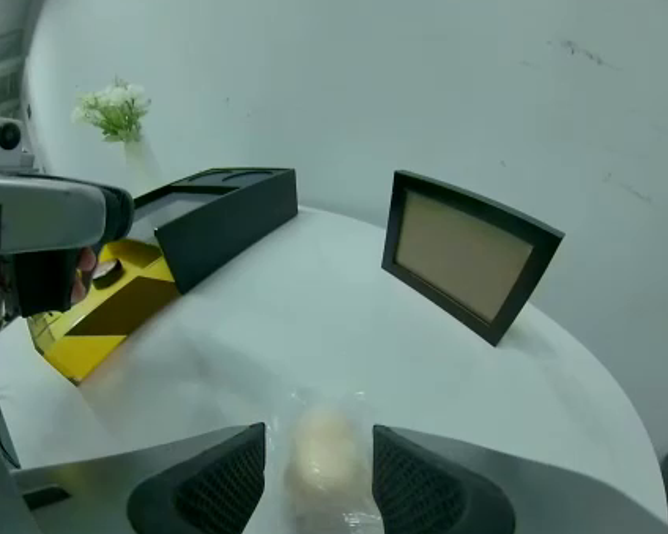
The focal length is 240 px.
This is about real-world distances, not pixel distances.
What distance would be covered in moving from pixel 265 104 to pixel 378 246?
349 millimetres

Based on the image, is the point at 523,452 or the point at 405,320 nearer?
the point at 523,452

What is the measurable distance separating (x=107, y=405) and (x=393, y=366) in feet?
0.778

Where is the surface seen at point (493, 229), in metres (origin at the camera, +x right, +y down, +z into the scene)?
(0.123, -0.033, 0.169)

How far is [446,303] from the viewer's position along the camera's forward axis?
0.732ft

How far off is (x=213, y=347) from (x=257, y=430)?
0.122 m

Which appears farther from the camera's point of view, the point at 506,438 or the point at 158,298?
the point at 158,298

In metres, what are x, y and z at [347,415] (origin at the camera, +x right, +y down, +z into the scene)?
(0.010, 0.098, 0.138)

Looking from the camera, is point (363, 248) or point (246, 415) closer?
point (246, 415)

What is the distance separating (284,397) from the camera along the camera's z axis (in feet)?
0.483

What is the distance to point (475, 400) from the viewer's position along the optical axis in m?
0.145

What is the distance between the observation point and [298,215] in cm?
42.7

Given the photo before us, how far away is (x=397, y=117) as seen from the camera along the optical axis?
0.338m

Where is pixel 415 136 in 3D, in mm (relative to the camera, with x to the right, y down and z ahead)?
(121, -199, 340)

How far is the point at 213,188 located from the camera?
337mm

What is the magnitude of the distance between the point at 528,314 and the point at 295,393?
0.263 m

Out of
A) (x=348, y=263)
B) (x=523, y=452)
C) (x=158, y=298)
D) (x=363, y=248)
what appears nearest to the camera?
(x=523, y=452)

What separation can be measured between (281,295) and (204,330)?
0.084m

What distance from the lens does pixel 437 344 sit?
19.1 cm

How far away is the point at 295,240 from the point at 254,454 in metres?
0.294

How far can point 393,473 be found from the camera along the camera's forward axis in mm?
67

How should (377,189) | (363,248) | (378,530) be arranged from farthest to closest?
1. (377,189)
2. (363,248)
3. (378,530)

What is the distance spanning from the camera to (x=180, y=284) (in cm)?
23.0
